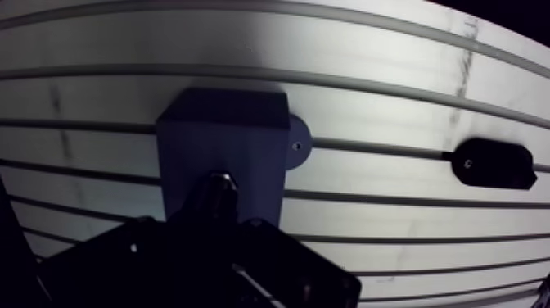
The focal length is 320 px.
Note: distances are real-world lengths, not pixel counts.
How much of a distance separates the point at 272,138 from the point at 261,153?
0.011m

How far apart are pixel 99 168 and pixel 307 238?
209 mm

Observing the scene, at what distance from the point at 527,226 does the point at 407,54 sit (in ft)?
0.935

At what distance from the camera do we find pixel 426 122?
0.766 feet

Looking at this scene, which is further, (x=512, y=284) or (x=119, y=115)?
(x=512, y=284)

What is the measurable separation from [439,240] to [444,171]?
0.092m

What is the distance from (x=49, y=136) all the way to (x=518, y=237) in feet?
1.800

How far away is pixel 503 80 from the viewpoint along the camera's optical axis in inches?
8.29

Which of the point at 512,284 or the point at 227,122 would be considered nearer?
the point at 227,122

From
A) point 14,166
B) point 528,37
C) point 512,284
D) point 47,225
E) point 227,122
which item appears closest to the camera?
point 227,122

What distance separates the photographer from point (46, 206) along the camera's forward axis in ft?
0.948

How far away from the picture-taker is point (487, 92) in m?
0.217

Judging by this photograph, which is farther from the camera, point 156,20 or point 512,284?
point 512,284

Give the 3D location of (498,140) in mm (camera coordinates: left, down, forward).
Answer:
(-213, -21, 237)

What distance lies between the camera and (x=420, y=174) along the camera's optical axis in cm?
25.7

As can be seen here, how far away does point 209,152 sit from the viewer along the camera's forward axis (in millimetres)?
171

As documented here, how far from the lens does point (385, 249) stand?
0.301m

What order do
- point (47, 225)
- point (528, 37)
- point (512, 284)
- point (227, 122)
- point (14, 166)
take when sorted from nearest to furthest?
point (227, 122), point (528, 37), point (14, 166), point (47, 225), point (512, 284)

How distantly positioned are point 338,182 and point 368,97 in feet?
0.250

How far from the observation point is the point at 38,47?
20.3 cm

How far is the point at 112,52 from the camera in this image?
8.25 inches

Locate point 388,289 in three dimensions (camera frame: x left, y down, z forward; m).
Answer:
(-0.139, 0.151, 0.333)

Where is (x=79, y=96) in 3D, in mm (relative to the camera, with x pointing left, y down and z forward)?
(163, -56, 226)
